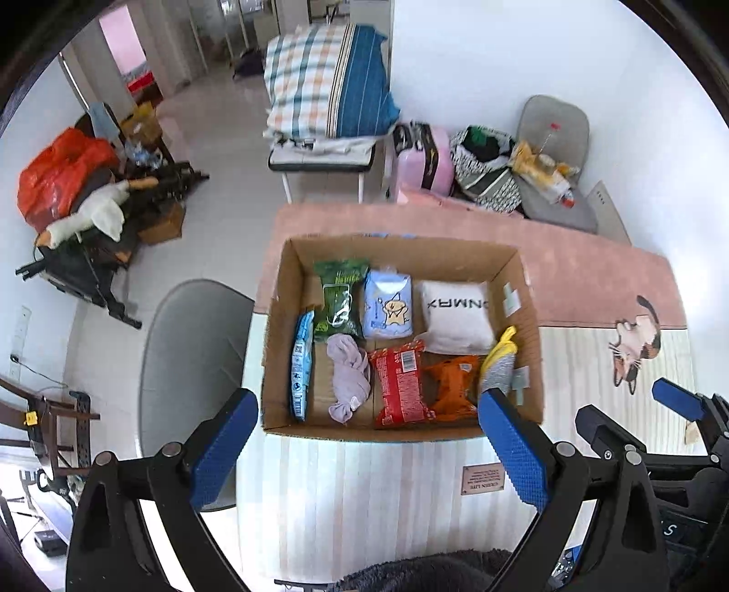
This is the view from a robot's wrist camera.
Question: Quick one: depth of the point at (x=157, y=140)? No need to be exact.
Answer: 46 in

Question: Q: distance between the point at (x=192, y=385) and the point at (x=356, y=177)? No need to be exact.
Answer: 56 in

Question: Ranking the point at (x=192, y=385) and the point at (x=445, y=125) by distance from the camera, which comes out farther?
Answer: The point at (x=445, y=125)

